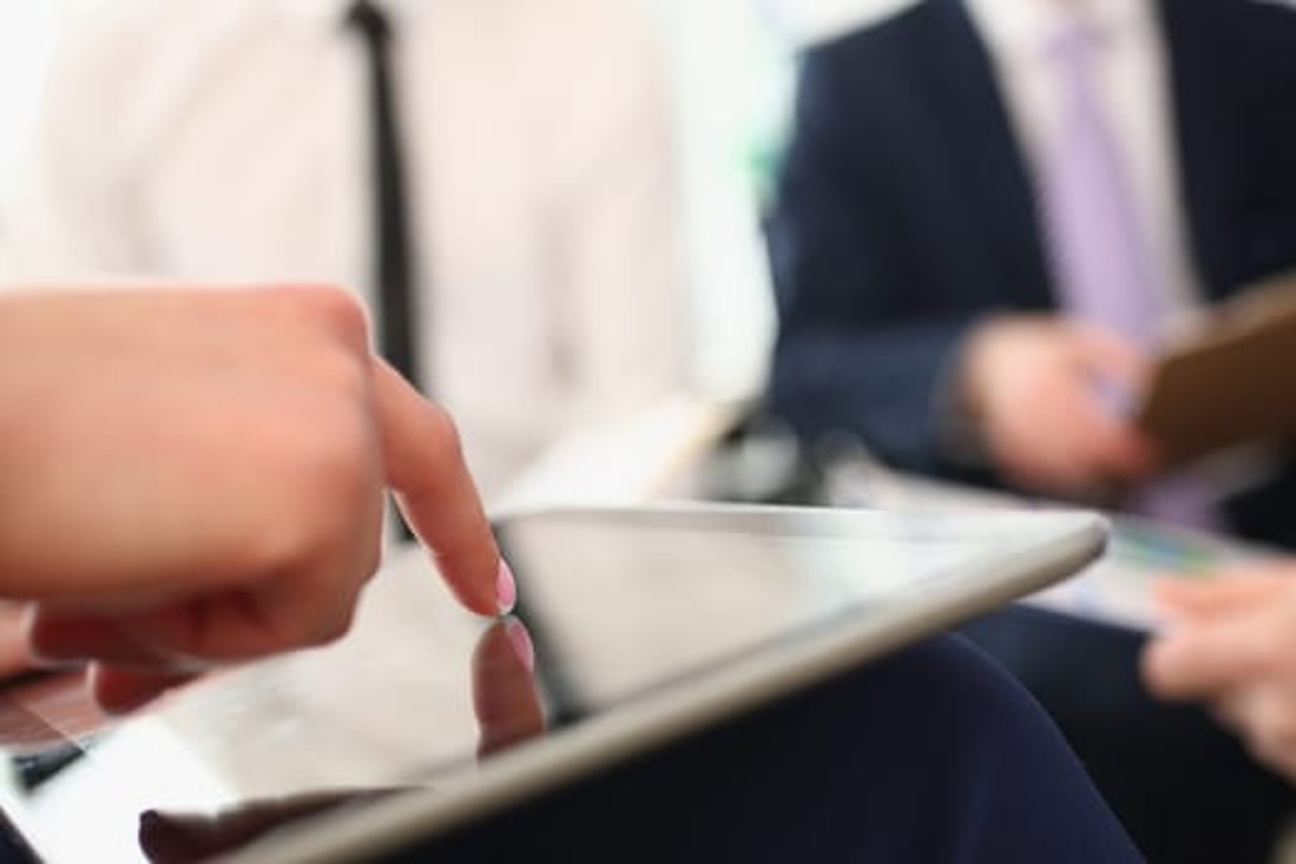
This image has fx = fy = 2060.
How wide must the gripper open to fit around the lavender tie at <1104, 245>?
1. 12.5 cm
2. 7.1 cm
2.

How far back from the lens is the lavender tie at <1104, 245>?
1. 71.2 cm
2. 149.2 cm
2.

